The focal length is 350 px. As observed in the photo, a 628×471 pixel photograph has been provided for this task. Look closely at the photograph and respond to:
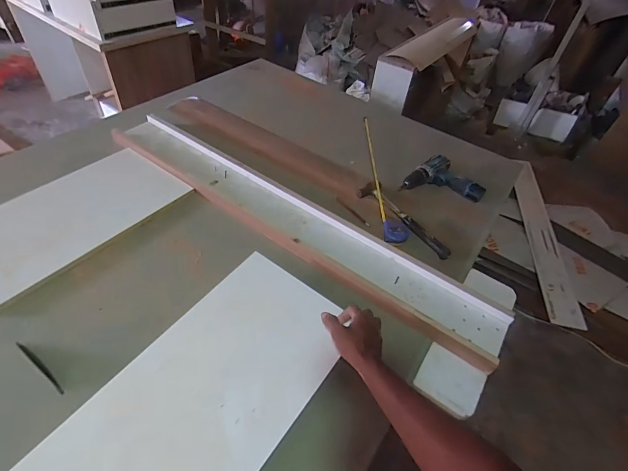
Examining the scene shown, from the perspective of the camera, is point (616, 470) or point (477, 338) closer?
point (477, 338)

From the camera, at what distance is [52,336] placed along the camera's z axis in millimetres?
680

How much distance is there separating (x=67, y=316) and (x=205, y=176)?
50.8 centimetres

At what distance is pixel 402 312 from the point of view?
0.747m

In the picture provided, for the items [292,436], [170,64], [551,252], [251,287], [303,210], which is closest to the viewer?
[292,436]

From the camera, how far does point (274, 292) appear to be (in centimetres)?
72.3

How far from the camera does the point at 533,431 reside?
4.756ft

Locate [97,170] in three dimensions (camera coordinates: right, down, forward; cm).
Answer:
(-62.4, -18.6, 100.3)

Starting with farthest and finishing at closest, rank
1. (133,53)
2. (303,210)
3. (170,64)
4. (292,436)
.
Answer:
(170,64) > (133,53) > (303,210) > (292,436)

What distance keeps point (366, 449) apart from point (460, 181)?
2.684ft

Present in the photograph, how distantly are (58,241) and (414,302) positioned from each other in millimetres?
928

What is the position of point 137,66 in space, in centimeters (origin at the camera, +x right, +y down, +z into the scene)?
(-109.6, -104.9, 216.3)

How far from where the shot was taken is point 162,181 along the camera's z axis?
1141 mm

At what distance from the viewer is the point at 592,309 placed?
1610 mm

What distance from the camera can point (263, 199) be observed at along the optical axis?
981mm

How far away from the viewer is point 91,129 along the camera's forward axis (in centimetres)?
111.2

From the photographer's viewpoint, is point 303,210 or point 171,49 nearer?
point 303,210

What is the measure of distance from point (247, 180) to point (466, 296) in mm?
652

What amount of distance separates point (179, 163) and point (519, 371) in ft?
5.566

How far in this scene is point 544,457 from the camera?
1.390 metres

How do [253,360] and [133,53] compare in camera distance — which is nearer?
[253,360]

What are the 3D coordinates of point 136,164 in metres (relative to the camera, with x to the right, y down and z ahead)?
(-0.552, -0.221, 1.084)

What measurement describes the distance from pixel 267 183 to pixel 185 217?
0.812ft
